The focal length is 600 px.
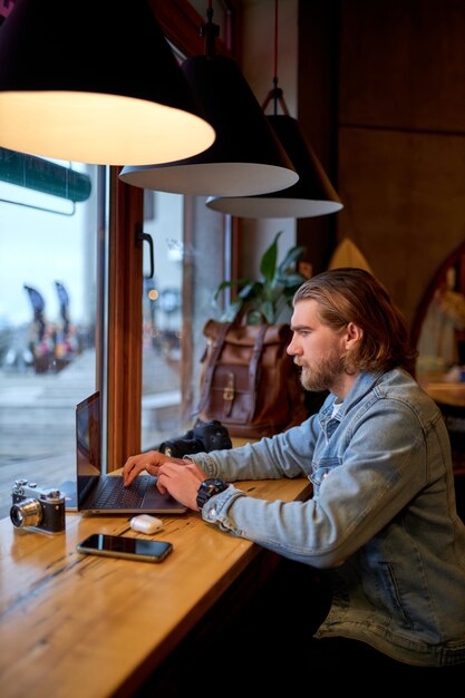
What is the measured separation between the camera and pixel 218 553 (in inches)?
48.8

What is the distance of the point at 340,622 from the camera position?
1.40m

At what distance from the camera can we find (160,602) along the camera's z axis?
1020mm

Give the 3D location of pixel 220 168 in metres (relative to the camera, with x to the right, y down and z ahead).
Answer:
(-0.03, -0.49, 1.63)

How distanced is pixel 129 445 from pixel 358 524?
1.21 metres

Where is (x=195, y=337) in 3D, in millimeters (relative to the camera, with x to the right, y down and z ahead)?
(-187, -59, 3053)

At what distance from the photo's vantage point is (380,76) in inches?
149

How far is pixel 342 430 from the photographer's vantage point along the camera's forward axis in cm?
147

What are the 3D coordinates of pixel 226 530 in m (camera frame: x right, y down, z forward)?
(-0.01, 0.40, 1.34)

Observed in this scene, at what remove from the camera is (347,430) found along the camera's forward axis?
1429mm

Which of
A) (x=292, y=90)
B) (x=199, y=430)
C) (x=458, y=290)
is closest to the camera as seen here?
(x=199, y=430)

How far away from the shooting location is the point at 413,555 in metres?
1.33

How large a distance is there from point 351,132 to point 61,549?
3258 mm

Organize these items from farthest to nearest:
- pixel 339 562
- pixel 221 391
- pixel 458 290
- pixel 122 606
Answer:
1. pixel 458 290
2. pixel 221 391
3. pixel 339 562
4. pixel 122 606

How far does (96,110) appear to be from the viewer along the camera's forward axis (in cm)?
128

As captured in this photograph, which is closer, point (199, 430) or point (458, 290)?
point (199, 430)

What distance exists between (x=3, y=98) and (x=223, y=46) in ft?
7.07

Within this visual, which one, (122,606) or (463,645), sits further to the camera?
(463,645)

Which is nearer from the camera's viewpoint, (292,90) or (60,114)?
(60,114)

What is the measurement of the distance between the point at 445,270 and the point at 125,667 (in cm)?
365

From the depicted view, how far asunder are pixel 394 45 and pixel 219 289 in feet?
7.30

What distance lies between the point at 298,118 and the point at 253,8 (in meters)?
0.66

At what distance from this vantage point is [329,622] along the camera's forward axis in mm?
1414
